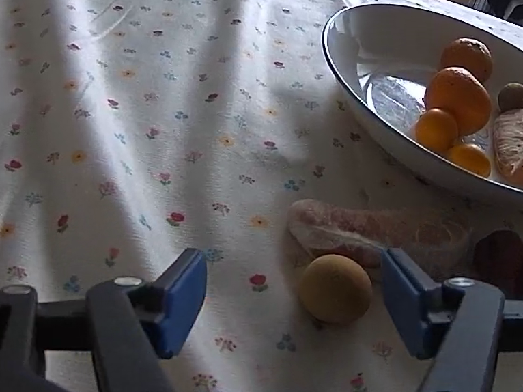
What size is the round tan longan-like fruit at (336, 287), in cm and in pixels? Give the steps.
Actual span ≈ 2.7 cm
Opposite edges: (310, 315), (360, 264)
Span in pixels = √((360 − 310)² + (315 − 264)²) = 71 px
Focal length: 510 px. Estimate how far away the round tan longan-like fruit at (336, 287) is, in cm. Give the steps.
Distance from the camera = focal length × actual span / span in pixels = 510 × 2.7 / 71 = 19.4 cm
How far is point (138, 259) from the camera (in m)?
0.176
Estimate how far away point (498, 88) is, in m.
0.363
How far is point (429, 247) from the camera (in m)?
0.206
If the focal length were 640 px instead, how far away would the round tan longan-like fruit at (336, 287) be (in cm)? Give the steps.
Distance from the camera = focal length × actual span / span in pixels = 640 × 2.7 / 71 = 24.3 cm
